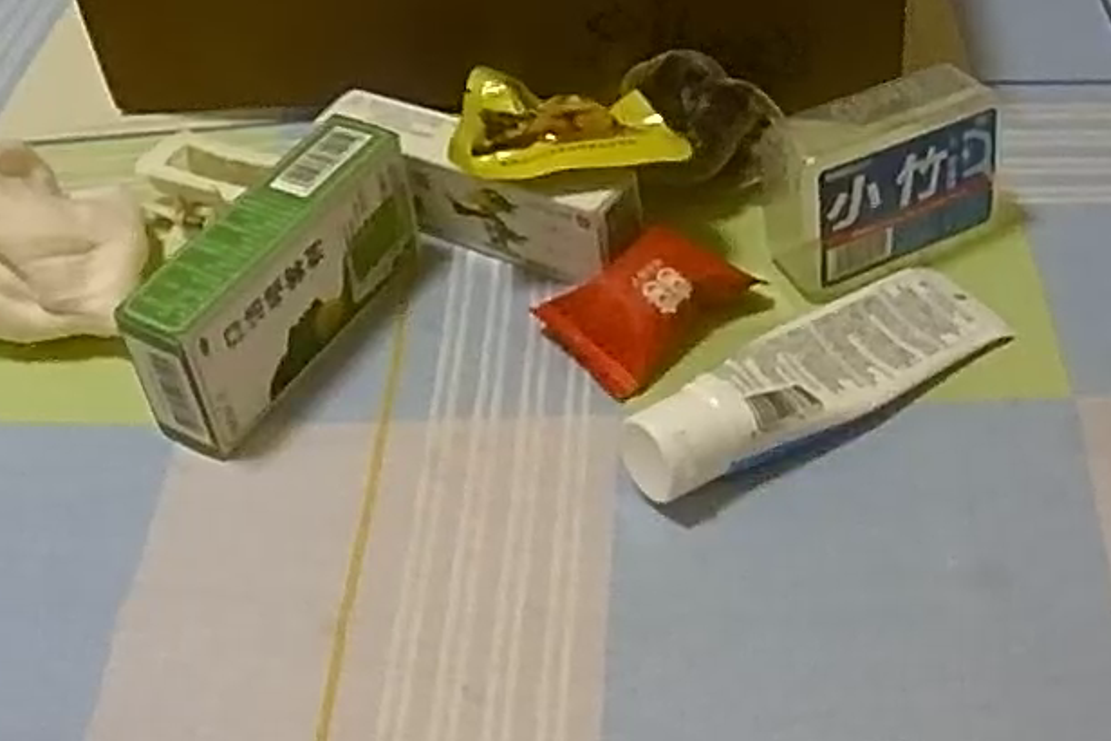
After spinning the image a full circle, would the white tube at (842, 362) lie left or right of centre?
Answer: Right
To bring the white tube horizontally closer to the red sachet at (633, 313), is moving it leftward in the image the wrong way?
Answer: No
